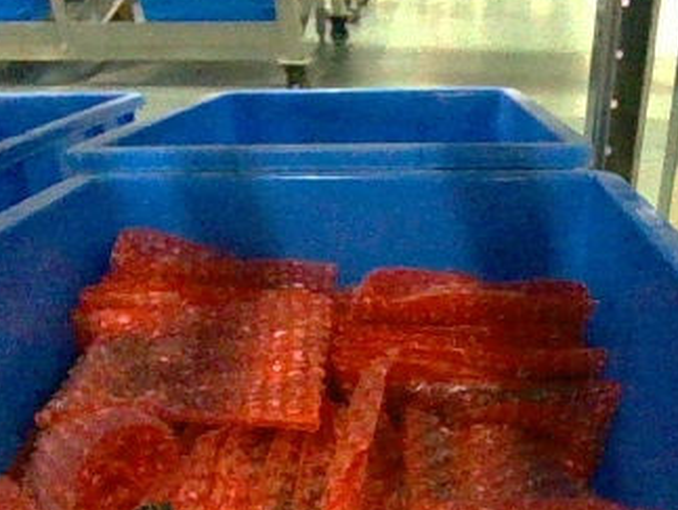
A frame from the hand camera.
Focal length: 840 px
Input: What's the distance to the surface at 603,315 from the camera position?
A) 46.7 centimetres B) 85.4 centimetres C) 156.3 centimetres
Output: A
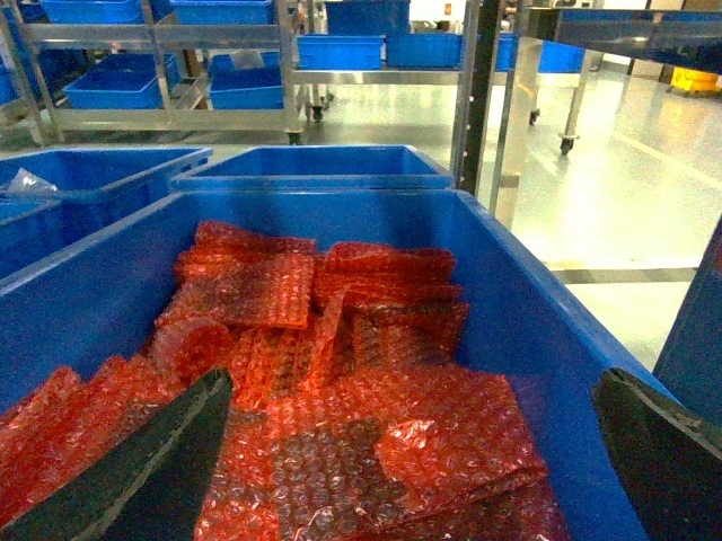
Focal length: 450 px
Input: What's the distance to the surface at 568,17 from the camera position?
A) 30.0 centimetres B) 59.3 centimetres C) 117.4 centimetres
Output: B
